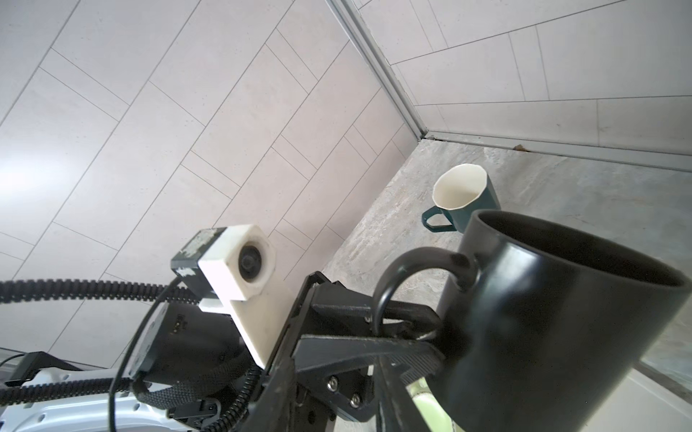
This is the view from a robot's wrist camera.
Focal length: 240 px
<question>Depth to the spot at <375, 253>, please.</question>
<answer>around 0.599 m</answer>
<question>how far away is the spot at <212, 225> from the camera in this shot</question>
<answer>around 0.617 m</answer>
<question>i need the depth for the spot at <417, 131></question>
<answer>around 0.721 m</answer>
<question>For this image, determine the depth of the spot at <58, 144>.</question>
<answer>around 0.461 m</answer>
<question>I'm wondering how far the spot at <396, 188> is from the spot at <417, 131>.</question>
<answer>around 0.199 m</answer>
